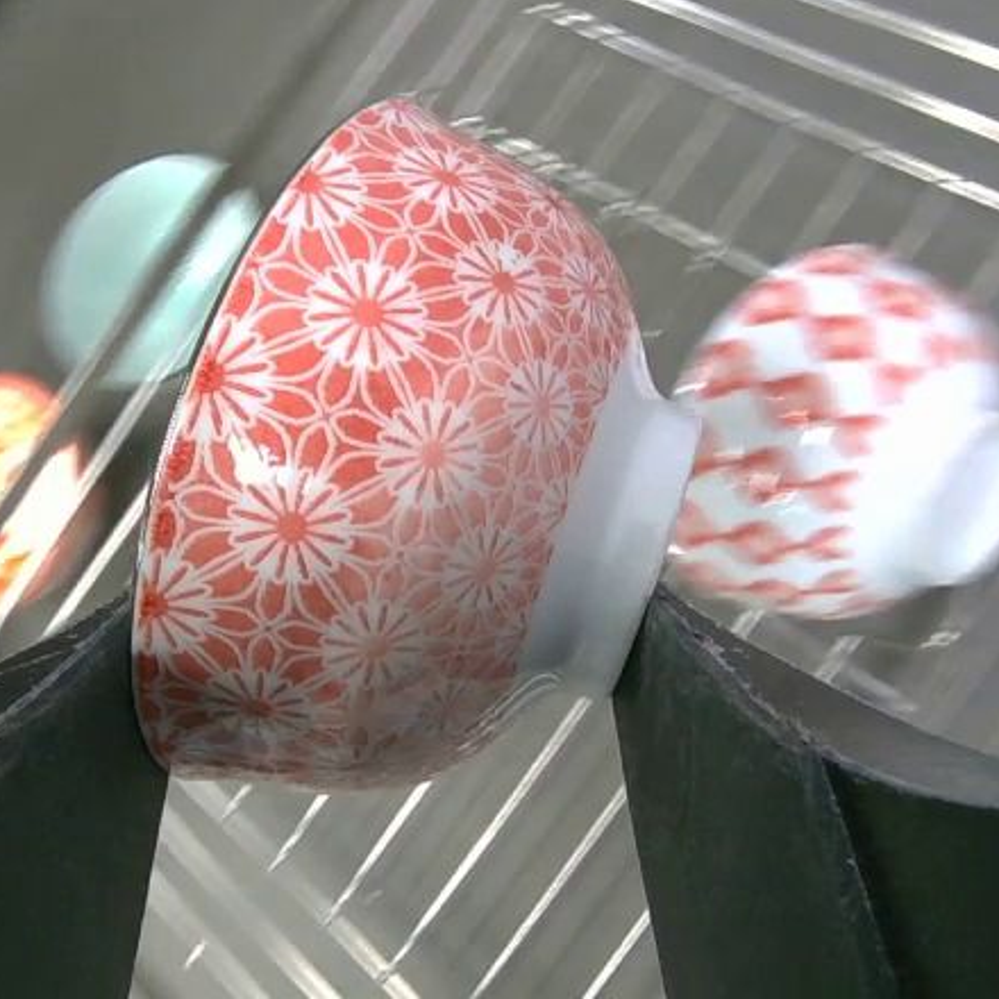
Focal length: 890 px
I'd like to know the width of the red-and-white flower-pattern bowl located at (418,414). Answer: 65 millimeters
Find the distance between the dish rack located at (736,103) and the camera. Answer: 376 millimeters
